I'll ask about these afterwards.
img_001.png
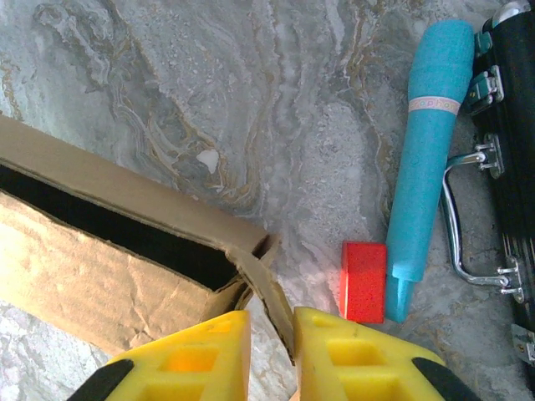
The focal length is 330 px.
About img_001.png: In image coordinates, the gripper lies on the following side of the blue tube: left.
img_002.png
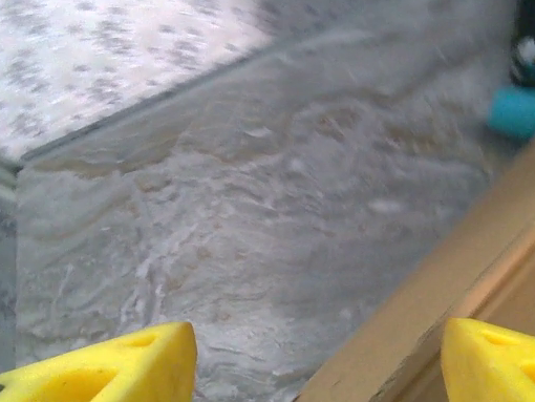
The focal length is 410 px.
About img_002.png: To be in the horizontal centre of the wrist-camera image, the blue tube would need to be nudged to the left.
